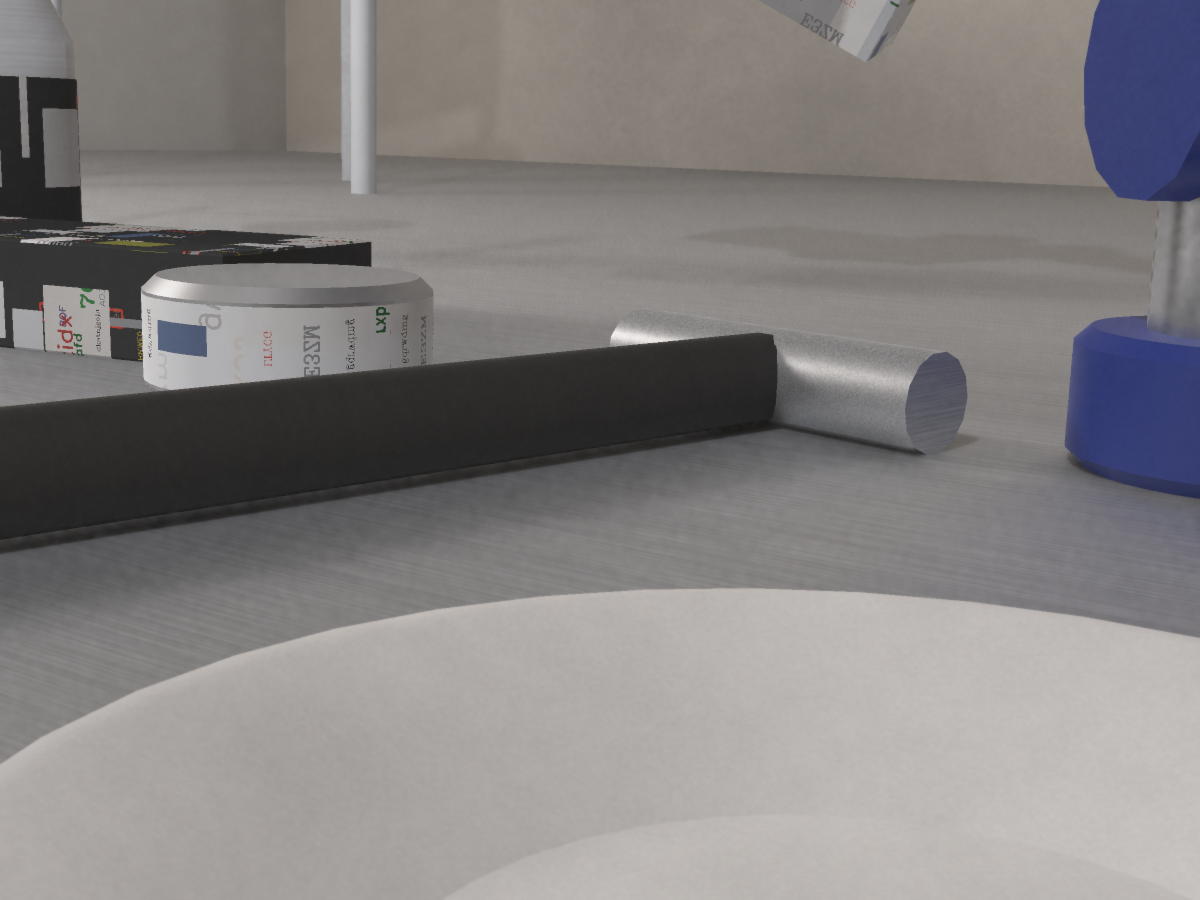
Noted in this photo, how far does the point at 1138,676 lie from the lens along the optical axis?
0.194 m

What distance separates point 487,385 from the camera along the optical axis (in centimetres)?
36.7

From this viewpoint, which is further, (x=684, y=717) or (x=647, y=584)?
(x=647, y=584)

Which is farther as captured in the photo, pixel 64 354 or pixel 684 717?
pixel 64 354

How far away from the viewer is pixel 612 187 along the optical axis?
7.055 ft

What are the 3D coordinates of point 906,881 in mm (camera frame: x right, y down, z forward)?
(32, 45, 167)

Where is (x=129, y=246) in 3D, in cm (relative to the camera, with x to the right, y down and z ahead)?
(-15.5, -6.7, 52.5)

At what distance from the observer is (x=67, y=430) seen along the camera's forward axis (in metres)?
0.300

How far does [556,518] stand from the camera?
33.4cm

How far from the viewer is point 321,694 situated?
18.0 centimetres

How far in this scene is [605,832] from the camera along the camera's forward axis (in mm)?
177

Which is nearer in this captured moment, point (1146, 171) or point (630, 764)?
point (630, 764)

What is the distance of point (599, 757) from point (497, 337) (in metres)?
0.437

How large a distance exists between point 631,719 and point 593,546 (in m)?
0.122

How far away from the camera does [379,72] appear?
3716 mm

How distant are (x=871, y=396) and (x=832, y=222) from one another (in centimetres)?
107.9
